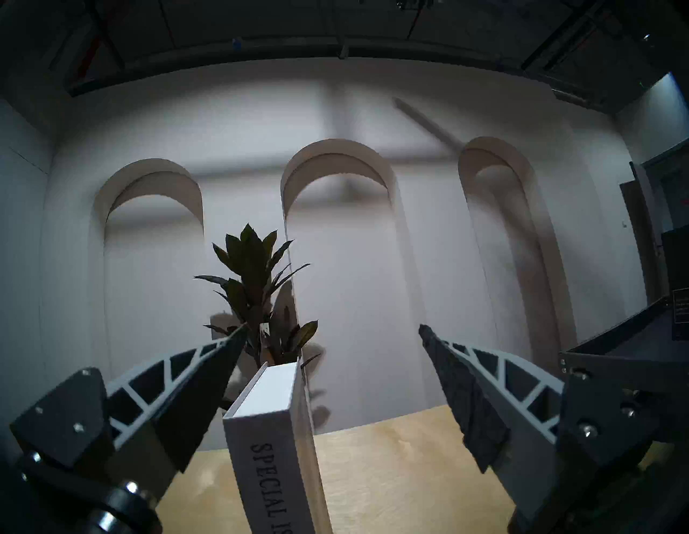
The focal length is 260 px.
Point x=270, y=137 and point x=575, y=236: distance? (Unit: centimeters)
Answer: It comes to 253.4 cm.
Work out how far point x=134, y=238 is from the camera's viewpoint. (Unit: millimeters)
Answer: Maybe 1641 mm.
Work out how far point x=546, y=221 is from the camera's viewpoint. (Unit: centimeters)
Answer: Somewhere near 193.5 cm.
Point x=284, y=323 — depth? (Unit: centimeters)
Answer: 148.3 cm or so.
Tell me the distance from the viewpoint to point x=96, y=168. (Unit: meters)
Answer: Around 1.499 m.
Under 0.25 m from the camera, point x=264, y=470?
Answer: Yes
